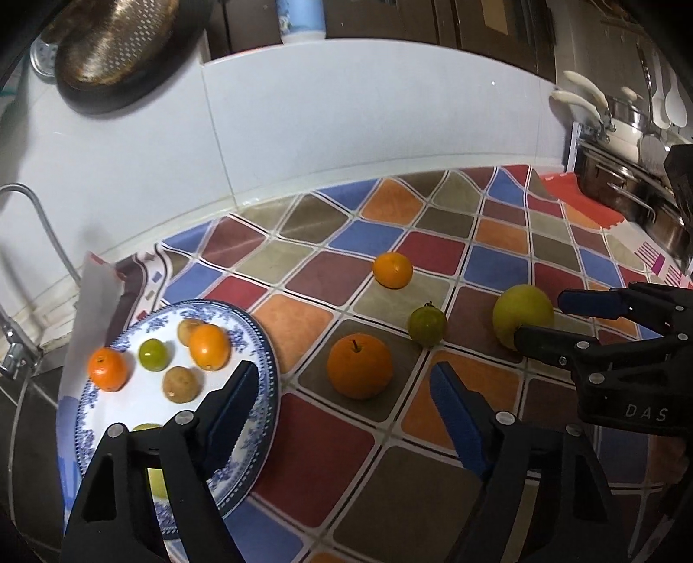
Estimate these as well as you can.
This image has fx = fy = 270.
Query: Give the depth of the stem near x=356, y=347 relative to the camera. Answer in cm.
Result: 15
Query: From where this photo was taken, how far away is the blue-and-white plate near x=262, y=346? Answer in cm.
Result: 19
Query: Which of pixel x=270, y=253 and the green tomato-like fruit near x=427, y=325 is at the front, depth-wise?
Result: green tomato-like fruit near x=427, y=325
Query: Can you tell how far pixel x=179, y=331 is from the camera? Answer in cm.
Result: 19
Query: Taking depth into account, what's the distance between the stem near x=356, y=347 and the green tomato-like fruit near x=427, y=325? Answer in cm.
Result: 6
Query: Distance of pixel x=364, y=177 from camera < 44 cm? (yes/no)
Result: Yes.
